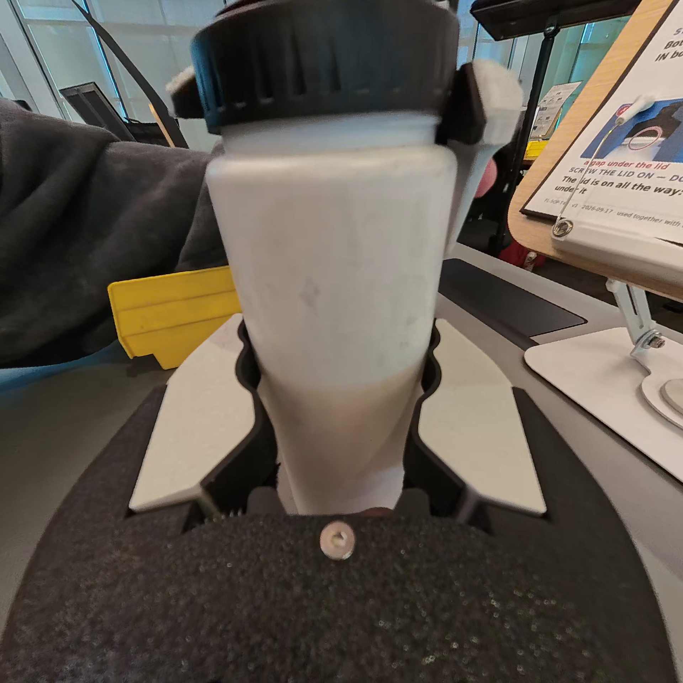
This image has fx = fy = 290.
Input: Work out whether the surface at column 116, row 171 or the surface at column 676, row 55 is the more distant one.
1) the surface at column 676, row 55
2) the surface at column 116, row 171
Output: 2
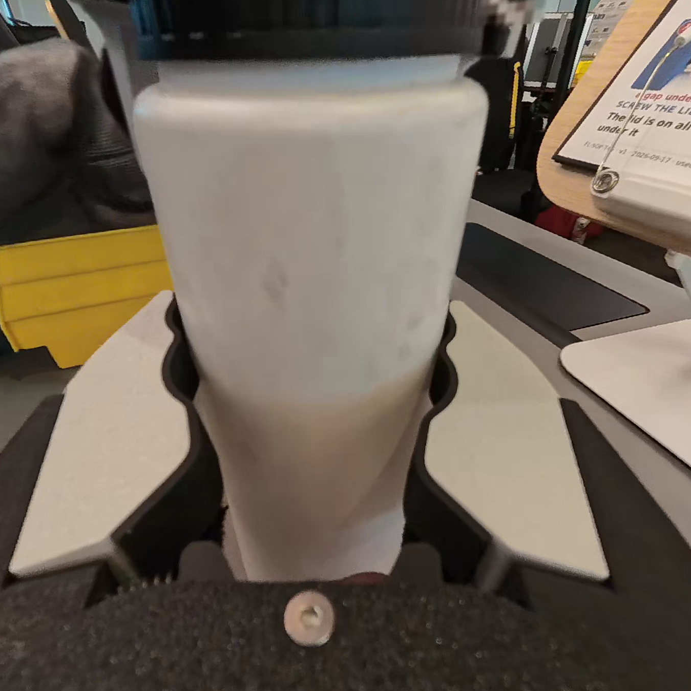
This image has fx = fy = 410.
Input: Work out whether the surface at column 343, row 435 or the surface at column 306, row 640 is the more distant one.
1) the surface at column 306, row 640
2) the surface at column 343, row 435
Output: 2
